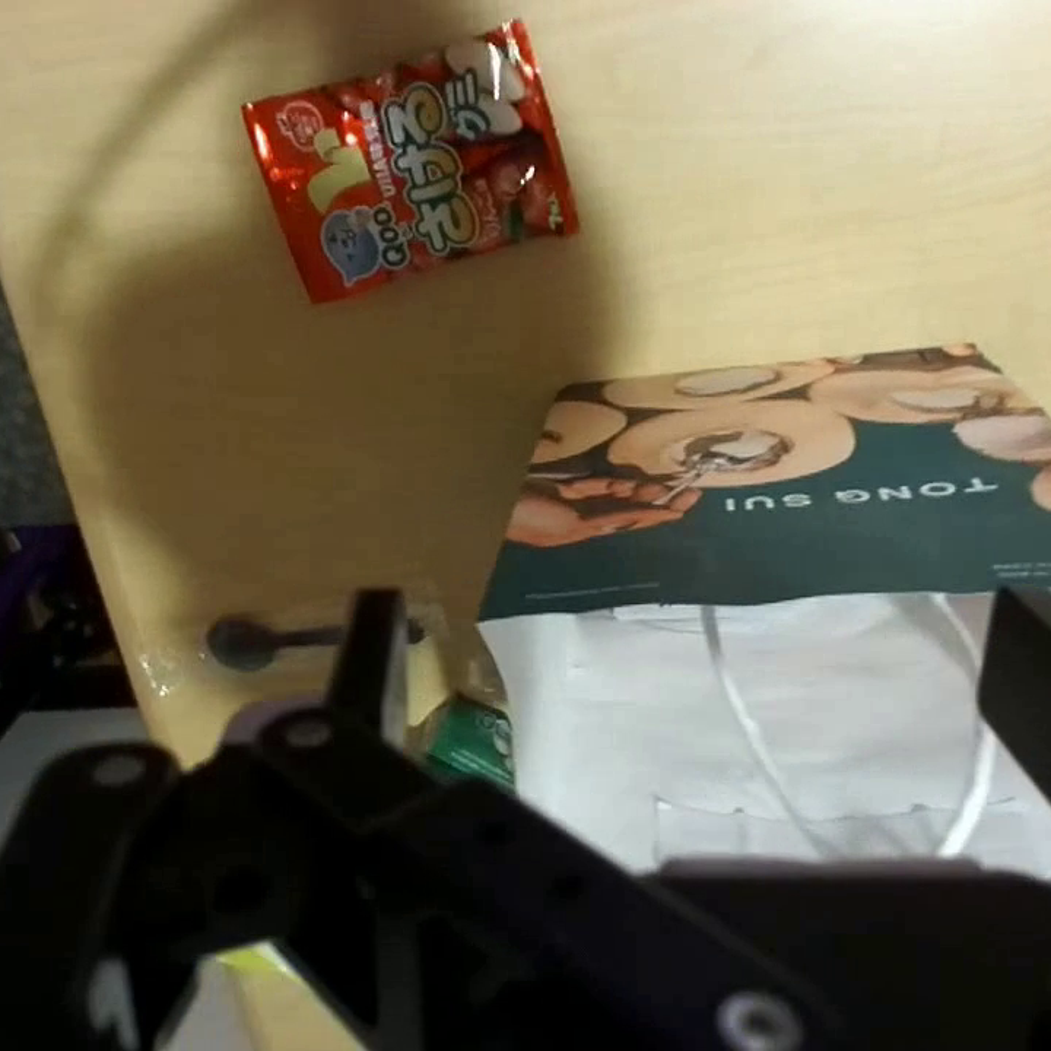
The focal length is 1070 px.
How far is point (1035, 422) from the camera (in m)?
0.42
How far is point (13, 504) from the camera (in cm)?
104.5
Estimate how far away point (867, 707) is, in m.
0.45
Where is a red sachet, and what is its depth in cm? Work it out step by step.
Position in the image: (409, 155)
Edge pixels: (274, 210), (553, 124)
Apparent span = sqrt((553 - 274)^2 + (210 - 124)^2) = 292 px
True span ≈ 14.5 cm
Depth = focal length * true span / apparent span = 1070 * 14.5 / 292 = 53.1 cm
